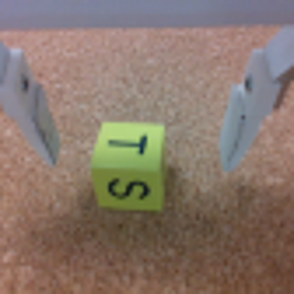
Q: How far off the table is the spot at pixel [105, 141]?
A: 34 mm
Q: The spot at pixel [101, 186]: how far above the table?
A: 19 mm
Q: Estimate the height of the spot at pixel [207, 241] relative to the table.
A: 0 mm
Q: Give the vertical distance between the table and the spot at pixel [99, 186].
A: 19 mm
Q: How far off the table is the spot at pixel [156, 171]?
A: 33 mm
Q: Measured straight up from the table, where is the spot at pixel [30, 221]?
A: 0 mm
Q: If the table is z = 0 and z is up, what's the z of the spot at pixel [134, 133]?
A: 34 mm
